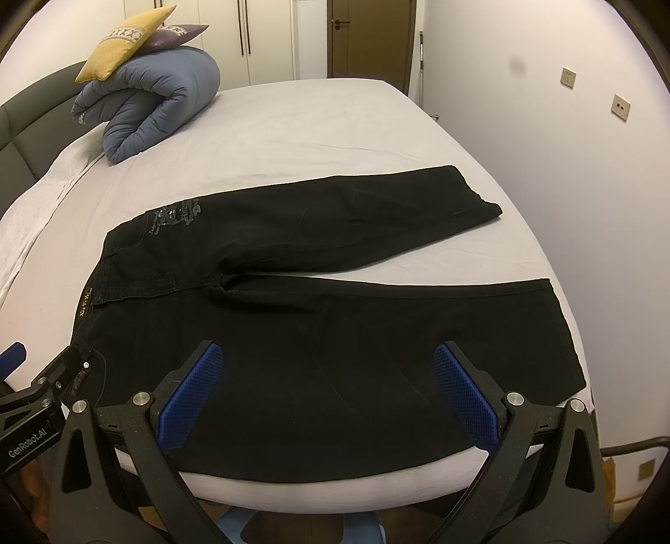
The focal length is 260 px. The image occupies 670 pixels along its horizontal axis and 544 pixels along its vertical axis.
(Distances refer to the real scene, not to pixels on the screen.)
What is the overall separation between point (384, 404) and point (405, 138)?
2.225 feet

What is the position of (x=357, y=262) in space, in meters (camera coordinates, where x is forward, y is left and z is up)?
(0.392, -0.039, 0.026)

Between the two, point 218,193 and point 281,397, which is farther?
point 218,193

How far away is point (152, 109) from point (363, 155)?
2.939 ft

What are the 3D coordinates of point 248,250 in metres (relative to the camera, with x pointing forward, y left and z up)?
(0.397, 0.133, 0.047)

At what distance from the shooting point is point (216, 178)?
0.550m

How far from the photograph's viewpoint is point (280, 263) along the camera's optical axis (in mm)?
383

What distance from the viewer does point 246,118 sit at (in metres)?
0.757

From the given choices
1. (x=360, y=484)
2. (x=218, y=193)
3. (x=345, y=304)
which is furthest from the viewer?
(x=218, y=193)

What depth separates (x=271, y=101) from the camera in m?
0.850

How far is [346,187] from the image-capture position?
48.6cm

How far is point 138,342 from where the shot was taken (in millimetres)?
304

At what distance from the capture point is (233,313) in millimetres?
342

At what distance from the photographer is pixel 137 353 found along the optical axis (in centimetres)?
29.4

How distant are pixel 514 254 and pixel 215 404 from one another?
555mm

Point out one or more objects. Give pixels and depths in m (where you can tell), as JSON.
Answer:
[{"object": "rolled blue duvet", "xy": [154, 103], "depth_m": 0.669}, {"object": "yellow cushion", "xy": [124, 39]}, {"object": "black pants", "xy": [335, 334], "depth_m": 0.326}]

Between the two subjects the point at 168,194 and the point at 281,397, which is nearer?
the point at 281,397

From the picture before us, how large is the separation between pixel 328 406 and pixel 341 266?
0.202 m
